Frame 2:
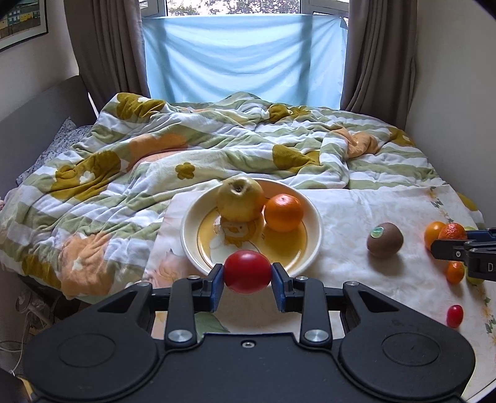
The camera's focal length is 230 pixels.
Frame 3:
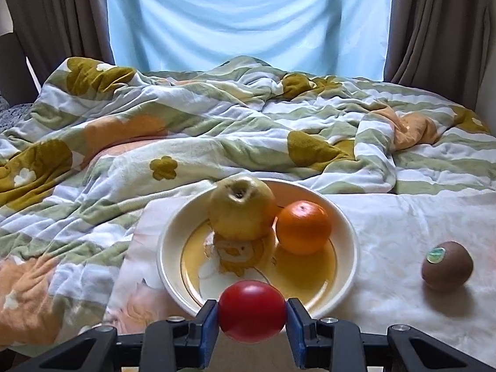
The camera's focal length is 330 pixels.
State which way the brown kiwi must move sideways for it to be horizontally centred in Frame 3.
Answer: left
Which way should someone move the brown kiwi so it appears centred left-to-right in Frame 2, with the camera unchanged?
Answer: left
